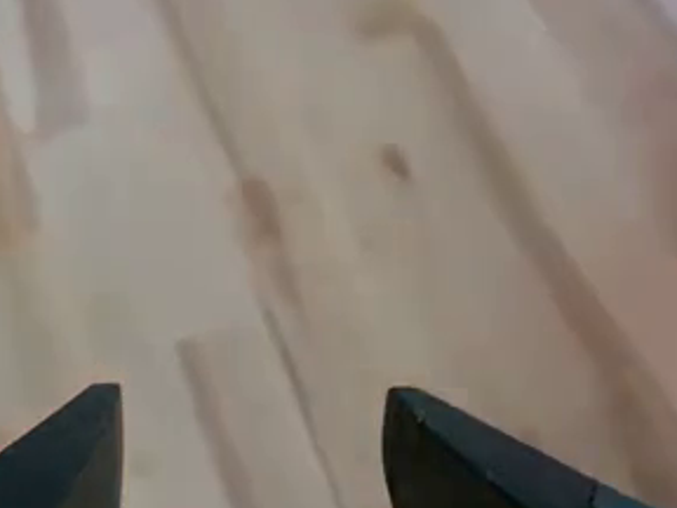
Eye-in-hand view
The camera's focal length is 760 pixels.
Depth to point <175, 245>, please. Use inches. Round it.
14 inches from the camera.
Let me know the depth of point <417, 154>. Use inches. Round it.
15 inches.
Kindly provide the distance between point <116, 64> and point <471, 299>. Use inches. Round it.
I get 9 inches.
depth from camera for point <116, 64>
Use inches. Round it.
Close to 16 inches.
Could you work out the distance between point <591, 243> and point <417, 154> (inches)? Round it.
Roughly 3 inches.
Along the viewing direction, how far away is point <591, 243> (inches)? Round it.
Roughly 14 inches.
